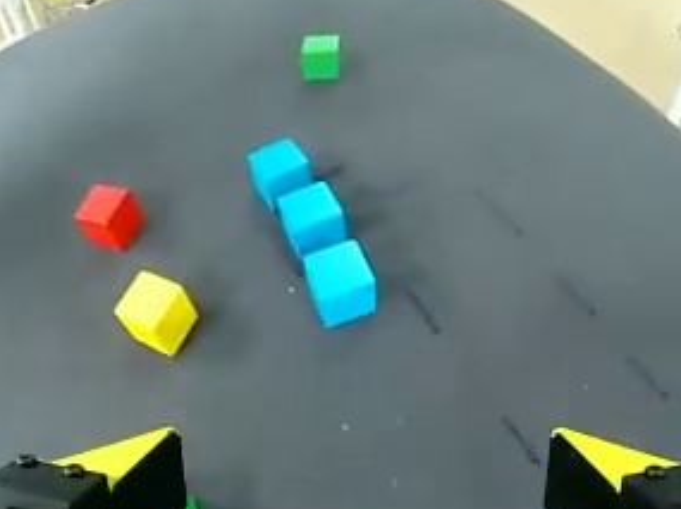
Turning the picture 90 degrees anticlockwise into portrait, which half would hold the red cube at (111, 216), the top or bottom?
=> bottom
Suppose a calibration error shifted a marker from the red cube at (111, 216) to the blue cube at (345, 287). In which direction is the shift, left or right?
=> right
